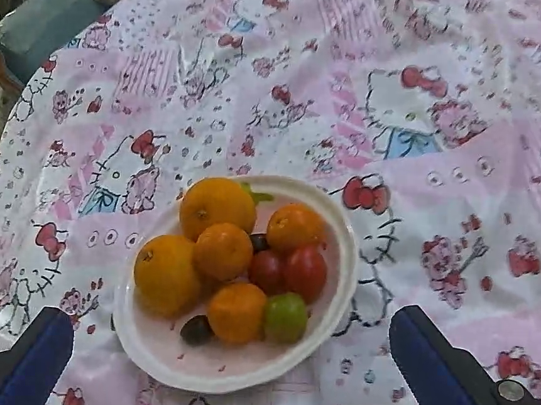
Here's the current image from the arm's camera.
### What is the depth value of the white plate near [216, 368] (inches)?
10.0 in

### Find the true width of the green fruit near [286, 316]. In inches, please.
1.1 in

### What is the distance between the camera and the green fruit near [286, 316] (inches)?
9.6 in

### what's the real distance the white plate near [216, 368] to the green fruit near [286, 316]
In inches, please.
2.5 in

